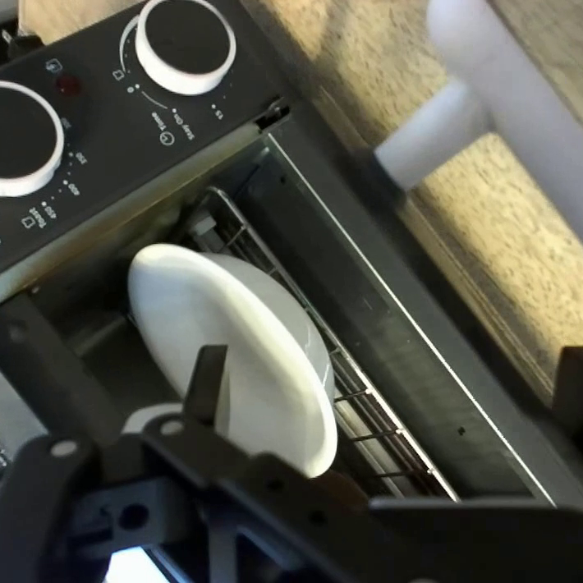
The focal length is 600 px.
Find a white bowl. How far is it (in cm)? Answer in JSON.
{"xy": [197, 309], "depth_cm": 33.0}
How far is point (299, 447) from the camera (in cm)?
30.2
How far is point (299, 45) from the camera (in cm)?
31.1
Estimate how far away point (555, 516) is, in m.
0.09
